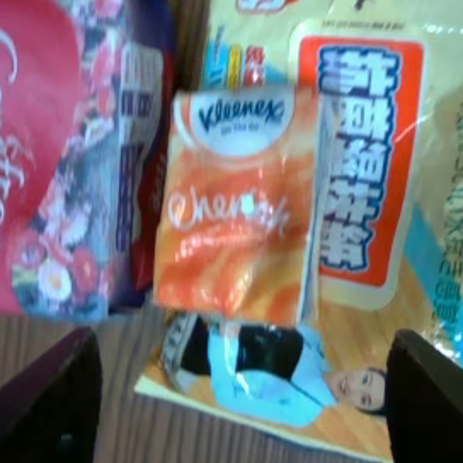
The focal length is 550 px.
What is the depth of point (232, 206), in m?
0.183
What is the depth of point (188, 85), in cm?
23.7
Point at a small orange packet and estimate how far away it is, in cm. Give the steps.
Location: (251, 135)
Opposite edges: (232, 316), (256, 90)
Span in the image = sqrt((256 - 232)^2 + (316 - 90)^2) = 227 px
Physical span ≈ 7.6 cm
Depth = focal length * physical span / span in the image = 550 * 7.6 / 227 = 18.4 cm
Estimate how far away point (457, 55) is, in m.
0.183
